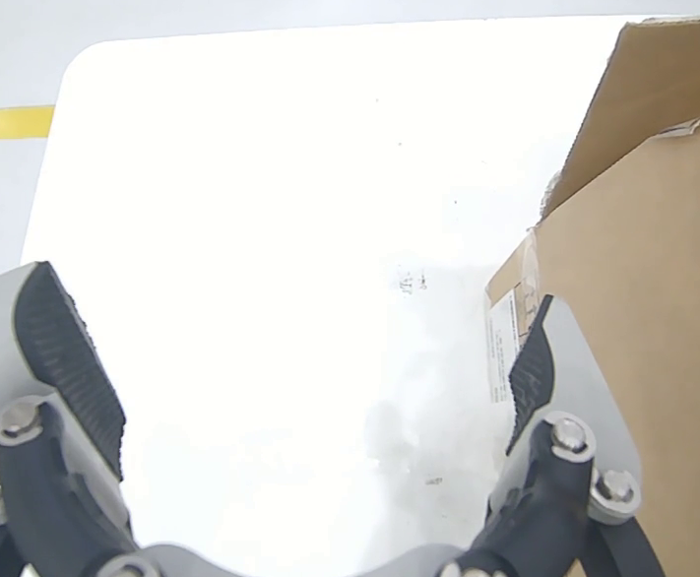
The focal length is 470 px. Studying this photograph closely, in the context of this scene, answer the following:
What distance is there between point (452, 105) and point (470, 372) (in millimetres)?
257

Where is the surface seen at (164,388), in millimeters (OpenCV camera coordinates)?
(-172, 93, 427)

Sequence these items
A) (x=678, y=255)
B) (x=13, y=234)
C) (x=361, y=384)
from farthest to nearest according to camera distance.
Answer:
(x=13, y=234) > (x=361, y=384) > (x=678, y=255)

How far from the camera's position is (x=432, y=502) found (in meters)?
0.39

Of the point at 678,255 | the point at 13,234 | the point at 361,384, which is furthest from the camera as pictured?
the point at 13,234

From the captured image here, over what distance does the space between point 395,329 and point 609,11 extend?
4.036 ft

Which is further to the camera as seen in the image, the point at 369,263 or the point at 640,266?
the point at 369,263

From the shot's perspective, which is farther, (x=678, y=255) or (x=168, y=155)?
(x=168, y=155)

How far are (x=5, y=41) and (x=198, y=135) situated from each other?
1.34 meters

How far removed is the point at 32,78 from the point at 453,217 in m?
1.42

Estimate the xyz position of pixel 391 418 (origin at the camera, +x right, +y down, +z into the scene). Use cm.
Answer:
(3.5, 11.1, 40.9)

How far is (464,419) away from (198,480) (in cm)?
23.7

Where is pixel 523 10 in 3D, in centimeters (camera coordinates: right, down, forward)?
(44.5, -71.2, 120.8)

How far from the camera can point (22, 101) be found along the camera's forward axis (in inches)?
49.12

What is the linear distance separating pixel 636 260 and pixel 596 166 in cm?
6.8

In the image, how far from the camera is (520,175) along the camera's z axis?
17.58 inches

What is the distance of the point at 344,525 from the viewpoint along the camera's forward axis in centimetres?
39.4

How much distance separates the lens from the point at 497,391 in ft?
1.34

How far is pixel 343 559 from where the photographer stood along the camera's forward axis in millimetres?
388

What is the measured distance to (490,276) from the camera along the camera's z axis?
16.90 inches

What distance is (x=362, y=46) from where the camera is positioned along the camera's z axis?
48.8 cm

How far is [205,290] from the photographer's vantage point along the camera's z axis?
0.44m

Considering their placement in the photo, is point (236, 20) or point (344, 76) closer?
point (344, 76)
